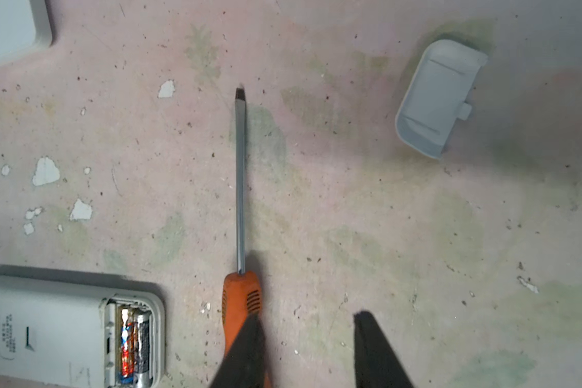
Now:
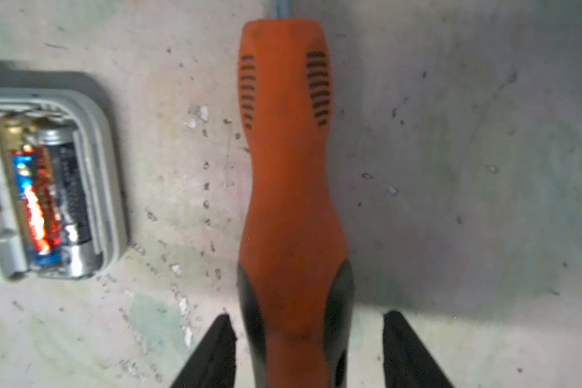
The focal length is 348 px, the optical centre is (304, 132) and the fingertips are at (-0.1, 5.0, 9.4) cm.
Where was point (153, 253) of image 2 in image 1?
[176, 379]
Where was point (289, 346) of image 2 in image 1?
out of view
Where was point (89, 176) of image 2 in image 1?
[153, 337]
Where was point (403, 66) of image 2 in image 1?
[297, 291]
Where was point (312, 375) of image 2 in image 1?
out of view
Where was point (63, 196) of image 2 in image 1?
[139, 346]
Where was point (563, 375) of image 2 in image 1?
out of view
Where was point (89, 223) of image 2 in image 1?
[149, 361]
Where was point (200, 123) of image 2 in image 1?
[206, 311]
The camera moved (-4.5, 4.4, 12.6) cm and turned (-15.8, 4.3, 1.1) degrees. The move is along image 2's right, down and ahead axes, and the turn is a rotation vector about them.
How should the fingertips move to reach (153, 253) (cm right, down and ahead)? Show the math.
Match in image 1: (176, 379)
Lens distortion: small, but non-square pixels can throw off triangulation
Depth by eye ≈ 11.4 cm
Right of the camera ≈ -5.0 cm
Down from the camera ≈ 3.7 cm
From the fingertips = (right, down, depth) - fingertips = (-5.0, 3.7, 11.4) - (-0.1, 5.0, 9.4) = (-4.9, -1.3, 2.0) cm
Between the fingers? no
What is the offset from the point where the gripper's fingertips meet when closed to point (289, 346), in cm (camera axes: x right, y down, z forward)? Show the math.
Match in image 1: out of view, so can't triangulate
Depth by eye ≈ 7.7 cm
Right of the camera ≈ -0.3 cm
Down from the camera ≈ 4.4 cm
From the fingertips = (right, down, depth) - fingertips = (-0.3, 4.4, 7.7) - (-0.1, 5.0, 9.4) = (-0.2, -0.6, -1.7) cm
Between the fingers? maybe
